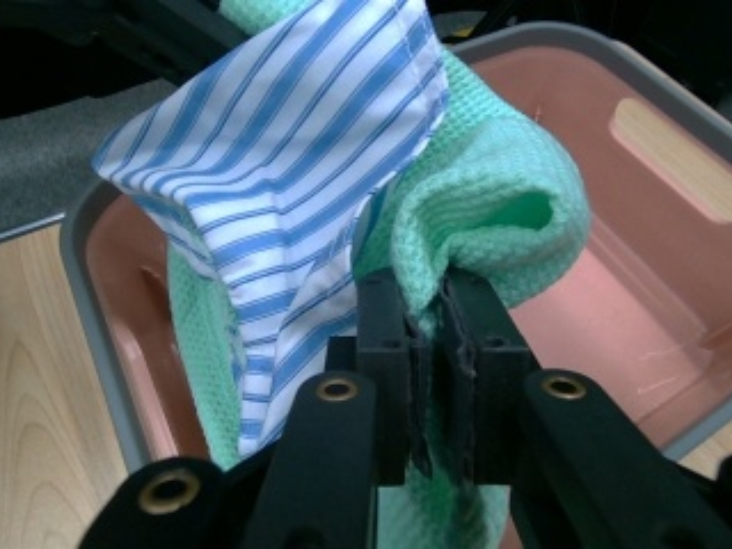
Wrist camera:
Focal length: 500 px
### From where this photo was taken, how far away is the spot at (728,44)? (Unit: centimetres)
119.1

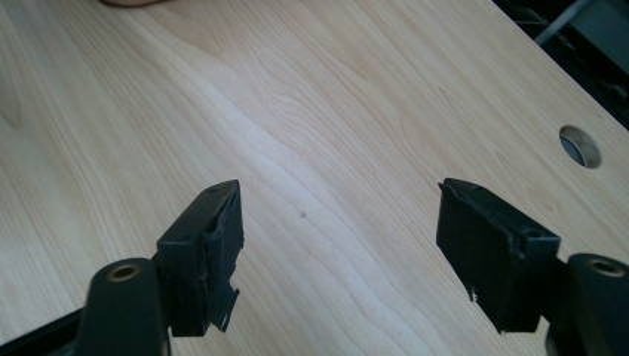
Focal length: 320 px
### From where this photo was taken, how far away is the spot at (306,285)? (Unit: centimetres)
19.0

